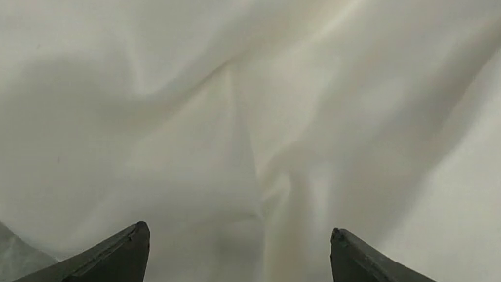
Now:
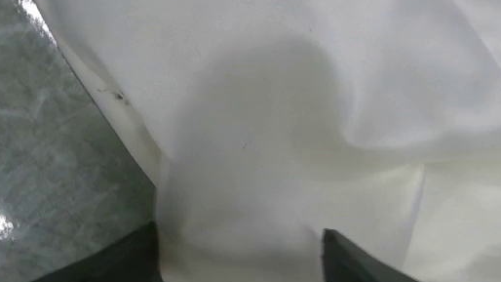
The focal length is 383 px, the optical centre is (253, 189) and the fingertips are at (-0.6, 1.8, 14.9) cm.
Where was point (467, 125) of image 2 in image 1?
[225, 21]
